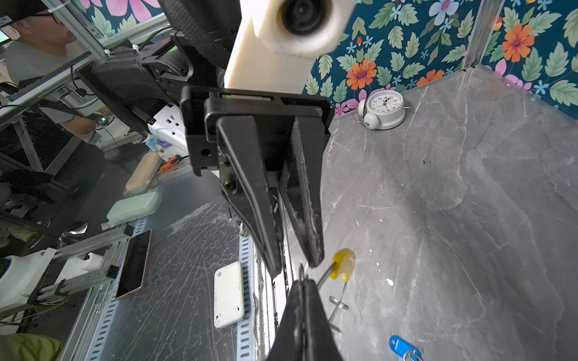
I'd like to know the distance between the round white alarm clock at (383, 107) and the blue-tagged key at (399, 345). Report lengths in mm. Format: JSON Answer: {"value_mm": 527}
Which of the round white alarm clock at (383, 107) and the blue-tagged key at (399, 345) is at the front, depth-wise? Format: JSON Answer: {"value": "blue-tagged key"}
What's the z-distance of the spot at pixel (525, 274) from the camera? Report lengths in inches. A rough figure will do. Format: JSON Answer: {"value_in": 13}
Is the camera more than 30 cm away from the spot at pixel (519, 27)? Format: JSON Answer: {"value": true}
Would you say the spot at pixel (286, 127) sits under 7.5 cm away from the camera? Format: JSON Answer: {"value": false}
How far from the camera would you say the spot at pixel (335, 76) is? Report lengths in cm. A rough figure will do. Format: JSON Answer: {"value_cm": 68}
